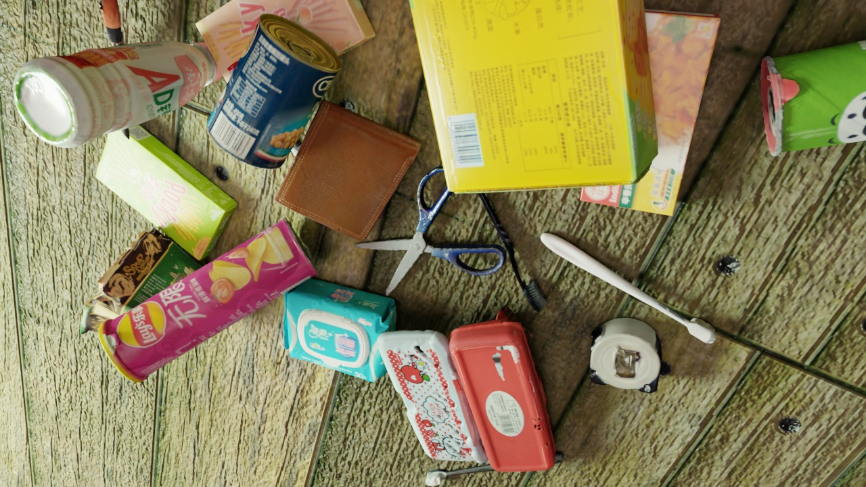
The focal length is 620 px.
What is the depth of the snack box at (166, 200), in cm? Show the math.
Edge pixels: (105, 142), (222, 233)
Physical size across the line of sight ≈ 16.7 cm
Size in the image = √((222 − 105)² + (233 − 142)²) = 148 px
Depth = focal length × physical size / size in the image = 620 × 16.7 / 148 = 70.0 cm
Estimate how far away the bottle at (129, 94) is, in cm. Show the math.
Edge pixels: (17, 109), (220, 74)
Physical size across the line of sight ≈ 18.0 cm
Size in the image = √((220 − 17)² + (109 − 74)²) = 206 px
Depth = focal length × physical size / size in the image = 620 × 18.0 / 206 = 54.2 cm
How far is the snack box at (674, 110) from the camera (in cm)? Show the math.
Edge pixels: (673, 11), (626, 208)
Physical size across the line of sight ≈ 16.1 cm
Size in the image = √((673 − 626)² + (208 − 11)²) = 203 px
Depth = focal length × physical size / size in the image = 620 × 16.1 / 203 = 49.2 cm
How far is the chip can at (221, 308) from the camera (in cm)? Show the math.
Edge pixels: (108, 358), (303, 247)
Physical size across the line of sight ≈ 22.9 cm
Size in the image = √((303 − 108)² + (358 − 247)²) = 224 px
Depth = focal length × physical size / size in the image = 620 × 22.9 / 224 = 63.4 cm
